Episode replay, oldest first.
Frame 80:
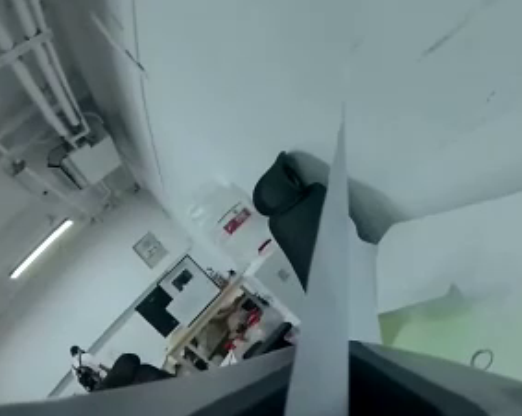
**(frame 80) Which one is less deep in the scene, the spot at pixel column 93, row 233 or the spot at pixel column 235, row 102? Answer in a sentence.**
The spot at pixel column 235, row 102 is closest.

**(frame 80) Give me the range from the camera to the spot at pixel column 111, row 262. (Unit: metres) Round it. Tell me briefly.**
About 5.9 m from the camera.

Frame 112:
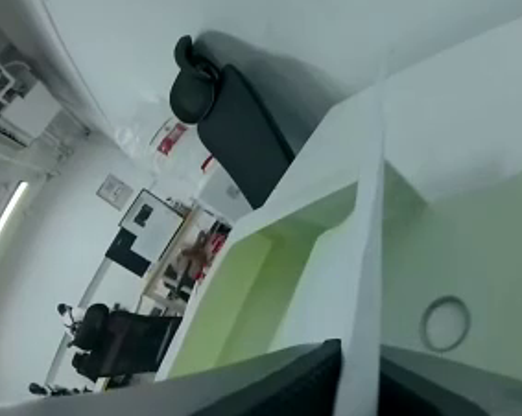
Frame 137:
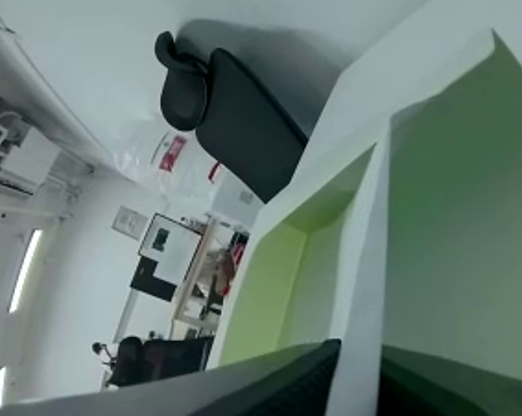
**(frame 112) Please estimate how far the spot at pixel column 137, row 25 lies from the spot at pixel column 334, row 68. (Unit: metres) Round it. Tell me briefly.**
Estimated: 0.8 m.

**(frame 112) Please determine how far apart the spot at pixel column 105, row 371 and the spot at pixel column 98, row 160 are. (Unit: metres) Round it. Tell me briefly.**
About 5.2 m.

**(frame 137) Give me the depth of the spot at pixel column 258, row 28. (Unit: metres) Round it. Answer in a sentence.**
Its depth is about 0.5 m.

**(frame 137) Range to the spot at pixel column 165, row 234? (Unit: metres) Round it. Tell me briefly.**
Maybe 2.9 m.

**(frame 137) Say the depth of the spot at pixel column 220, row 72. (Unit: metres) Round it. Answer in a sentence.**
I'd say 0.6 m.

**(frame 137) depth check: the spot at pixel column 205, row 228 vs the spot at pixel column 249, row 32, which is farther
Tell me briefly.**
Probably the spot at pixel column 205, row 228.

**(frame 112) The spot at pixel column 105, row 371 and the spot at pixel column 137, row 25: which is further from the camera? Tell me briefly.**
The spot at pixel column 105, row 371, by depth.

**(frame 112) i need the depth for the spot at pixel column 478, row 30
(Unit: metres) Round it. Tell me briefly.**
0.3 m, roughly.

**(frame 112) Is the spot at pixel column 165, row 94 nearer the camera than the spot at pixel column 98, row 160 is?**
Yep.

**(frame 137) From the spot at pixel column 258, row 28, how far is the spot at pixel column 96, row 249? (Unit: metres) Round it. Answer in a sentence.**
I get 6.3 m.

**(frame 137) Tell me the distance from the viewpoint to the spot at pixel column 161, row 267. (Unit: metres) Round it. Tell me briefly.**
Looks like 2.6 m.

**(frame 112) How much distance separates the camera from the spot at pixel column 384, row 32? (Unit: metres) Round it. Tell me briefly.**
0.4 m from the camera.

